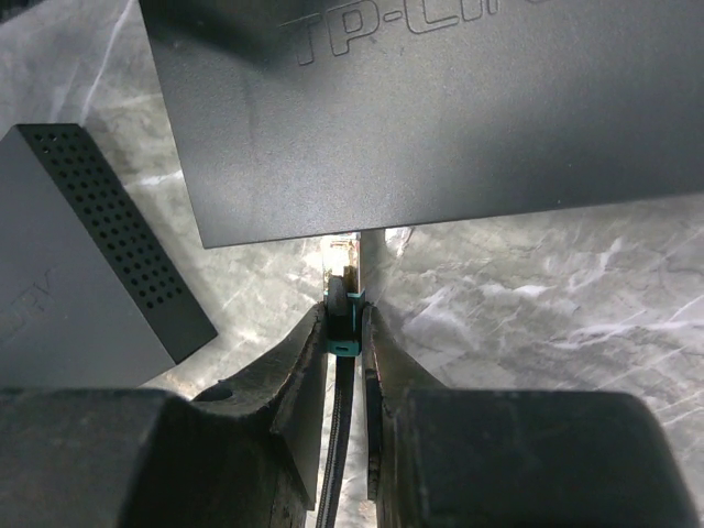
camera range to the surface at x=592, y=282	12.4 cm
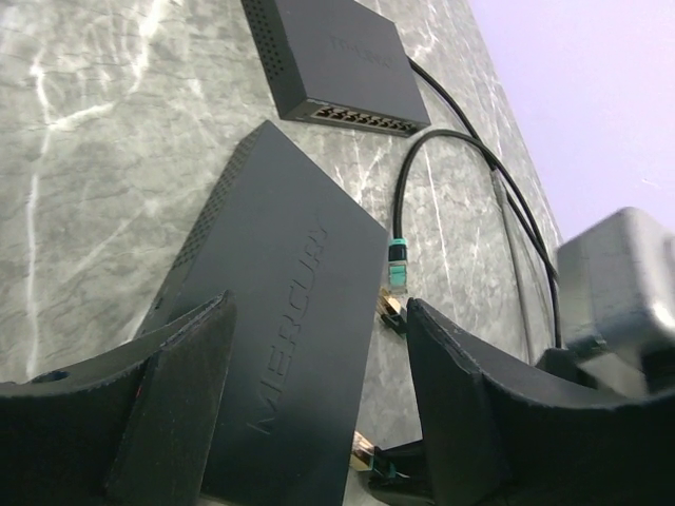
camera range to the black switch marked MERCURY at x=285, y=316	17.6 cm
